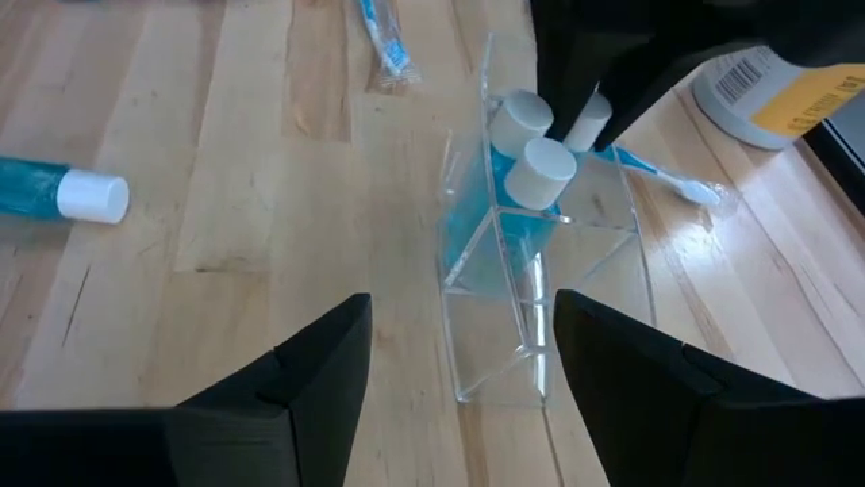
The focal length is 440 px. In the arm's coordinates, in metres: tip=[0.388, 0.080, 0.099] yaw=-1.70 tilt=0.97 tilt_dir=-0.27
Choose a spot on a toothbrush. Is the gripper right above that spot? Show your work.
Toothbrush: pixel (692, 188)
Spot straight below the gripper: (404, 416)
Offset right in the image ≈ 0.208 m
Offset up in the image ≈ 0.168 m
Image right, in the arm's axes = (cos(yaw), sin(yaw)) = (cos(-1.70), sin(-1.70)) = (-0.129, -0.992)
Image up, in the arm's axes = (-sin(yaw), cos(yaw)) = (0.992, -0.129)
Move = offset right * image right + offset up * image up = 0.208 * (-0.129, -0.992) + 0.168 * (0.992, -0.129) = (0.140, -0.228) m
Target = tip + move = (0.388, 0.080) + (0.140, -0.228) = (0.528, -0.148) m
Length of the move = sqrt(0.140^2 + (-0.228)^2) = 0.268 m
Lined up (within 0.02 m)? 0.268 >= 0.02, so no
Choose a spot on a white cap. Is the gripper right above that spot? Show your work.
White cap: pixel (91, 191)
Spot straight below the gripper: (404, 416)
Offset right in the image ≈ -0.152 m
Offset up in the image ≈ 0.081 m
Image right, in the arm's axes = (cos(yaw), sin(yaw)) = (cos(-1.70), sin(-1.70)) = (-0.129, -0.992)
Image up, in the arm's axes = (-sin(yaw), cos(yaw)) = (0.992, -0.129)
Move = offset right * image right + offset up * image up = -0.152 * (-0.129, -0.992) + 0.081 * (0.992, -0.129) = (0.100, 0.140) m
Target = tip + move = (0.388, 0.080) + (0.100, 0.140) = (0.488, 0.220) m
Length of the move = sqrt(0.100^2 + 0.140^2) = 0.172 m
Lined up (within 0.02 m)? 0.172 >= 0.02, so no
